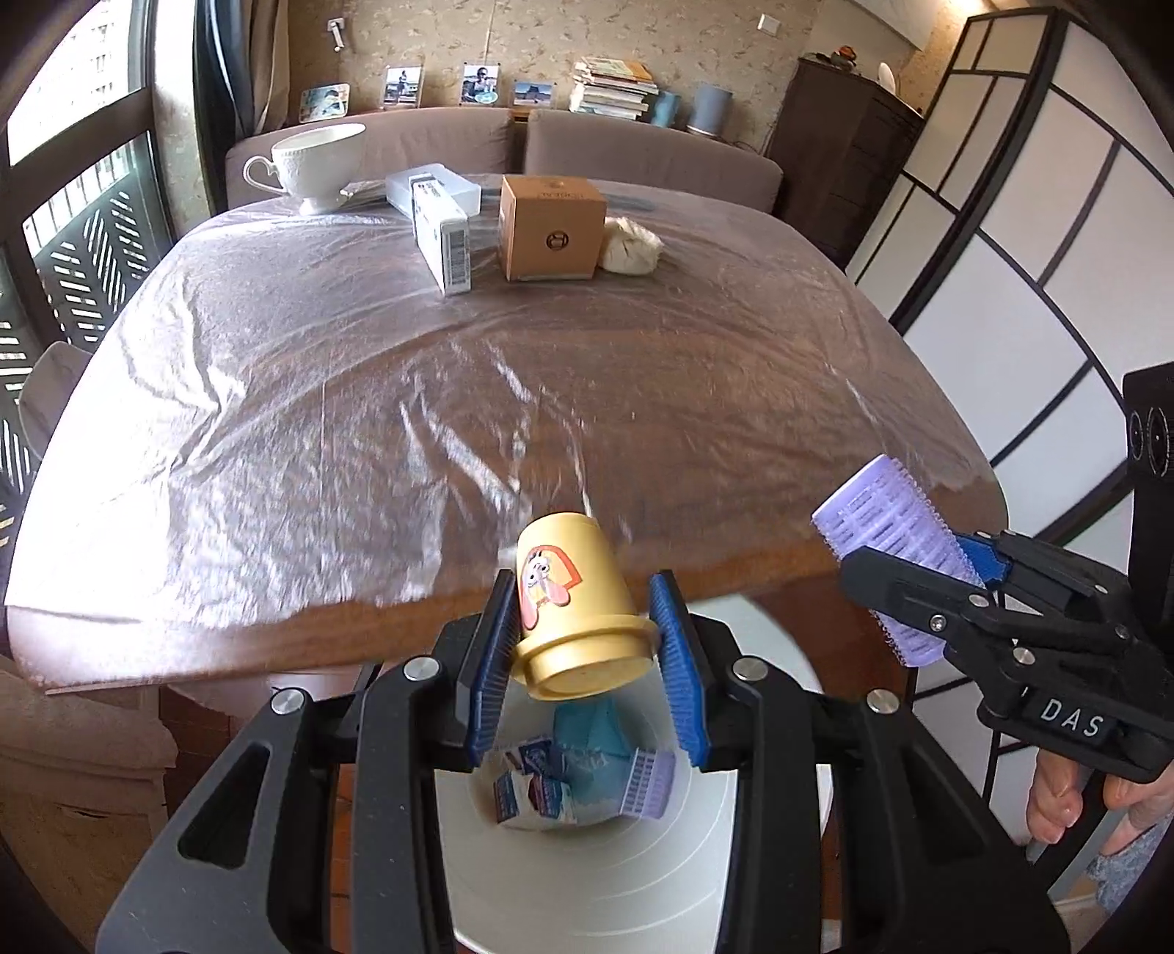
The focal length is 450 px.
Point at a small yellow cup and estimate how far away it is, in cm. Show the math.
Location: (573, 599)
Endpoints: (518, 606), (637, 608)
Size in the image = √((637 - 518)² + (608 - 606)²) = 119 px
Physical size ≈ 2.8 cm
Depth = focal length · physical size / size in the image = 450 · 2.8 / 119 = 10.6 cm
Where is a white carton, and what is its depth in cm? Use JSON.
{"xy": [441, 246], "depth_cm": 21.2}
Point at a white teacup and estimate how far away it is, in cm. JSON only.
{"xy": [316, 166], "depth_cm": 24.3}
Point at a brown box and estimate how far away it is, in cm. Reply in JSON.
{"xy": [551, 228], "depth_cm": 23.4}
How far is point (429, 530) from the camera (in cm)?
15.8
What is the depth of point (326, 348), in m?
0.20
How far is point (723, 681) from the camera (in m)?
0.08
